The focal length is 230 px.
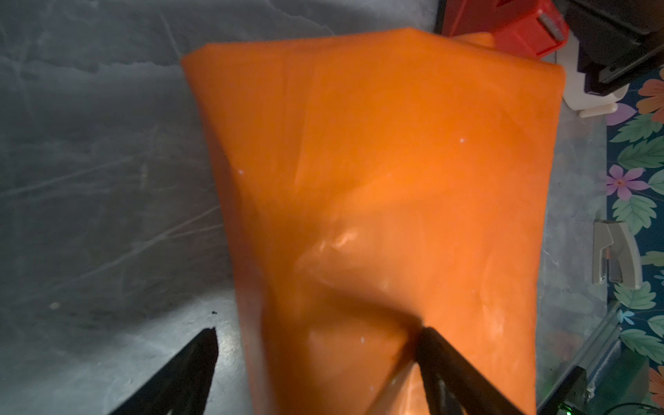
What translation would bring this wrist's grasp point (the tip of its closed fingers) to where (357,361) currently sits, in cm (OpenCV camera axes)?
(1.3, -0.3, -1.6)

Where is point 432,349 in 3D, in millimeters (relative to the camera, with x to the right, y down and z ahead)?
(39, 46, 81)

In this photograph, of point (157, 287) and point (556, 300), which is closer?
point (157, 287)

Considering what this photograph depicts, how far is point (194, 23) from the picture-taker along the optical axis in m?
0.104

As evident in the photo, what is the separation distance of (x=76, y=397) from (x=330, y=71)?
0.154m

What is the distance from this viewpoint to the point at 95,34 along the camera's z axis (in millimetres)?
91

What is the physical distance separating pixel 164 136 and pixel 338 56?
0.082 metres

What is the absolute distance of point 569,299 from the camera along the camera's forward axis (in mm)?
317

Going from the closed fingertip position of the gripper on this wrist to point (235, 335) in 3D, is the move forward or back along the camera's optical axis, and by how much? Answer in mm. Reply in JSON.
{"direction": "forward", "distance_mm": 28}

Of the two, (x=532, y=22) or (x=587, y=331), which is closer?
(x=532, y=22)

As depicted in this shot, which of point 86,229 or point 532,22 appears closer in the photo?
point 86,229

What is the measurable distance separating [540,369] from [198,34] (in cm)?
46.3

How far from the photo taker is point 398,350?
0.084 metres

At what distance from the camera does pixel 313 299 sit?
2.86 inches

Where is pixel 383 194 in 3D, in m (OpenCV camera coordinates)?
(0.020, -0.004, 0.075)

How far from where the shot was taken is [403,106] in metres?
0.078

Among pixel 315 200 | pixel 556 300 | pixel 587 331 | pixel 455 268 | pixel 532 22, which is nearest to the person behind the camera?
pixel 315 200

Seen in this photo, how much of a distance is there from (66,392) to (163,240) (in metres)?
0.066

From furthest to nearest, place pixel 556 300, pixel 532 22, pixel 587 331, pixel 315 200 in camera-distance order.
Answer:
pixel 587 331 → pixel 556 300 → pixel 532 22 → pixel 315 200

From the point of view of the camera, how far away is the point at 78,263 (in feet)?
0.306

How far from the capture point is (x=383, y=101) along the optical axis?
0.242 ft

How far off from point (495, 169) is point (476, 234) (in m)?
0.026

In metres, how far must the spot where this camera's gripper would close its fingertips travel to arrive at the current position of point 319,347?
0.022

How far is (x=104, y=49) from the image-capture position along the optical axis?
0.092 m

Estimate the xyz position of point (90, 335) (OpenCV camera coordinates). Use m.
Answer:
(-0.095, 0.049, 0.096)

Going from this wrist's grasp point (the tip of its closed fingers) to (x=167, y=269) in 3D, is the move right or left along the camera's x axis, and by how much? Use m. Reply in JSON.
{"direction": "left", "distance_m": 0.069}

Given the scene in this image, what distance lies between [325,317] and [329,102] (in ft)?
0.203
